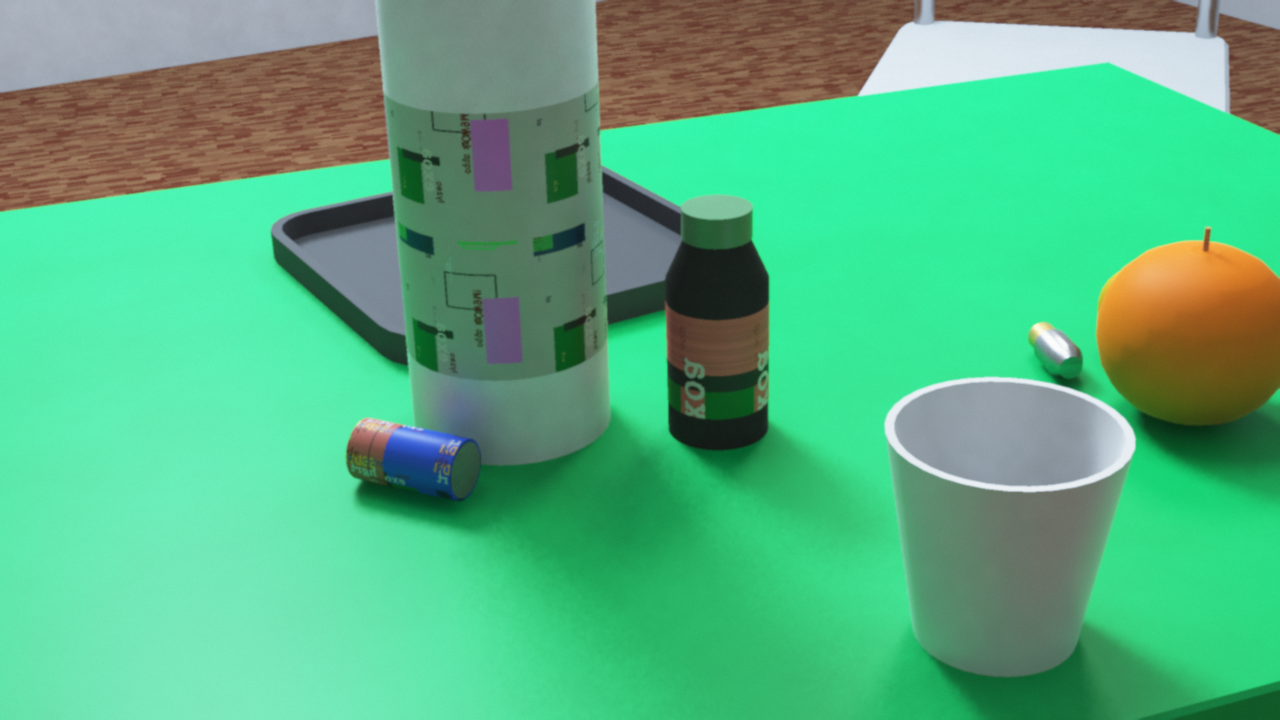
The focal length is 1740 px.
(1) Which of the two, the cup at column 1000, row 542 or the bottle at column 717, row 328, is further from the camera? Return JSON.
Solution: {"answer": "bottle"}
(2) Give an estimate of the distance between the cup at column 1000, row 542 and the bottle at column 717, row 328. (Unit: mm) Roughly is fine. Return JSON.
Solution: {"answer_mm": 195}
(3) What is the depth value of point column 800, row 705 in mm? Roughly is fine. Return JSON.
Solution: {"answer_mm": 582}
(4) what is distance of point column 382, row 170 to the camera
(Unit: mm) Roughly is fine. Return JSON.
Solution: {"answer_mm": 1095}
